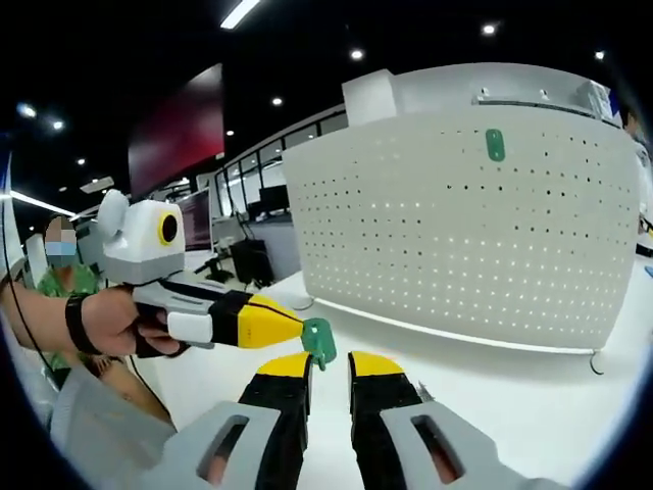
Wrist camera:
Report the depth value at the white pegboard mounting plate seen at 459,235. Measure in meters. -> It's roughly 0.272 m from the lens.
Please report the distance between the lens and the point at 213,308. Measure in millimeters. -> The point at 213,308 sits about 127 mm away.
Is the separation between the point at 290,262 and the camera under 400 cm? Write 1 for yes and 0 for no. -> 1
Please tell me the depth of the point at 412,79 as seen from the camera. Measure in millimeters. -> Roughly 1971 mm.
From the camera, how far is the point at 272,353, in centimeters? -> Around 36.3 cm.
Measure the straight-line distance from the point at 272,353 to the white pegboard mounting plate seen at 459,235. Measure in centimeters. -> Around 37.5 cm.
